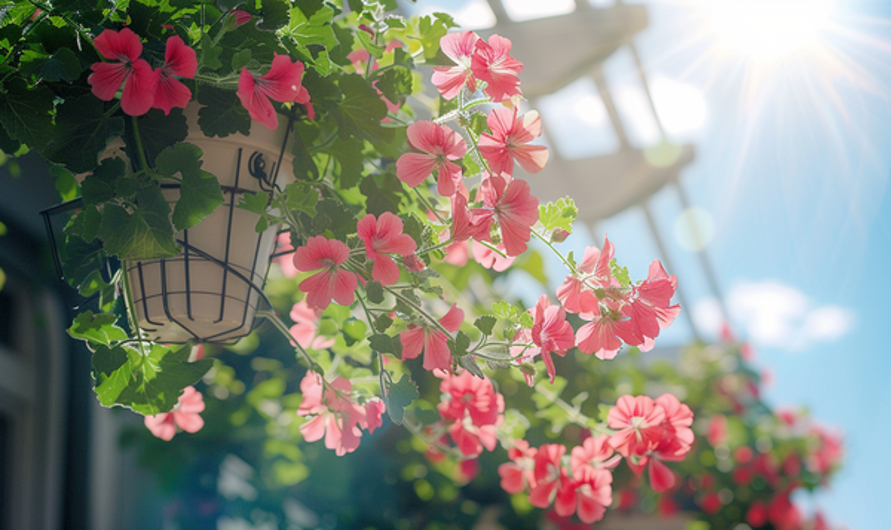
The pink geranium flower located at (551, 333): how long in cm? 5.0 cm.
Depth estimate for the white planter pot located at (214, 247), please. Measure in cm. 47.9 cm.
